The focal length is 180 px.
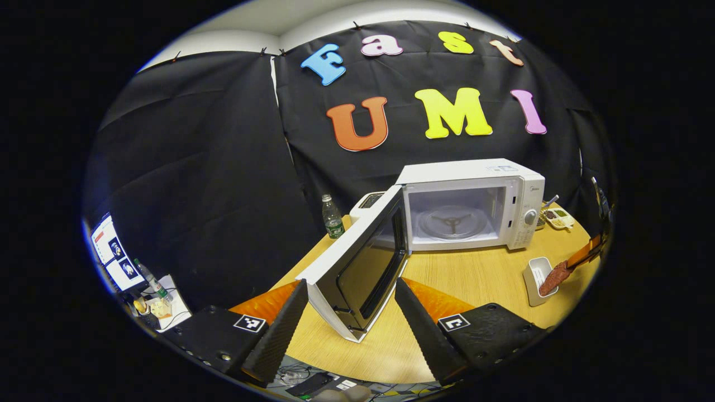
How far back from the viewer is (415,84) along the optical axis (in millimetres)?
639

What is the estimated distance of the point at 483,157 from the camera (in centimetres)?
66.7

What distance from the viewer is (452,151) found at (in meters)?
0.71

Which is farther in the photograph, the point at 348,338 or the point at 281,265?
the point at 281,265

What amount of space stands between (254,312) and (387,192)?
1.180 ft

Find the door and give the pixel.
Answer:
(358, 273)

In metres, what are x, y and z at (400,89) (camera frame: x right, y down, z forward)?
(0.217, -0.620, 0.674)

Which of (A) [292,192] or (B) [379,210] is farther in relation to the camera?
(A) [292,192]

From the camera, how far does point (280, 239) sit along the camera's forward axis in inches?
33.73

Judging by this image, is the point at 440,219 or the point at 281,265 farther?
the point at 281,265

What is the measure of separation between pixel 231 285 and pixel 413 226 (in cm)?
91.2

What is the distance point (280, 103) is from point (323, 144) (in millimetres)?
387

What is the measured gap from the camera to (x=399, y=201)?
402mm

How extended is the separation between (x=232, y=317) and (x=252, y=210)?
2.648ft

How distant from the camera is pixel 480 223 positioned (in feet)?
1.57

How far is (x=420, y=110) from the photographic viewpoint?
0.69 metres

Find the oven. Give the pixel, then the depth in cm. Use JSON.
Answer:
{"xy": [469, 206], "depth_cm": 57.0}

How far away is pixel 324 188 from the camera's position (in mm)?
956

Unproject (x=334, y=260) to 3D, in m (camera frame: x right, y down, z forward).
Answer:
(-0.024, 0.076, 0.196)
